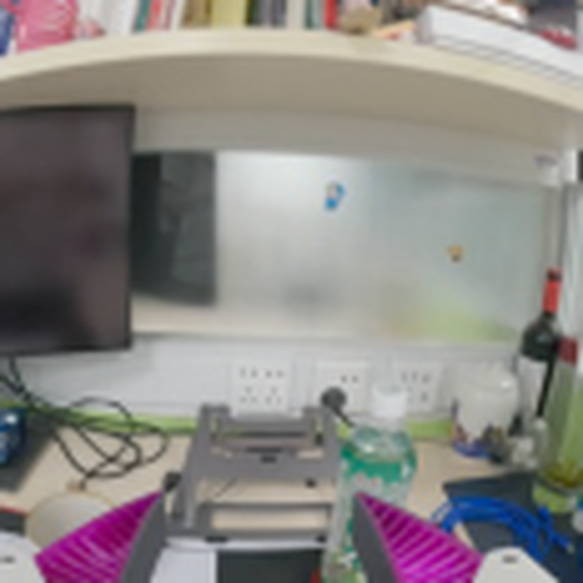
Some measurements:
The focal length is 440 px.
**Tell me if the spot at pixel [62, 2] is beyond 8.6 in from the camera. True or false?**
true

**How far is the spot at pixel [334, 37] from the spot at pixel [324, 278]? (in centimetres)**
36.2 cm

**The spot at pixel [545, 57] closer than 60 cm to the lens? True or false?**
true

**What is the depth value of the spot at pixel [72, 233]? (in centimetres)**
49.2 cm

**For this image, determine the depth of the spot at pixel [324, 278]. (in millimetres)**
627 mm

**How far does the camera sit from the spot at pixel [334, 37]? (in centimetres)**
32.1 cm

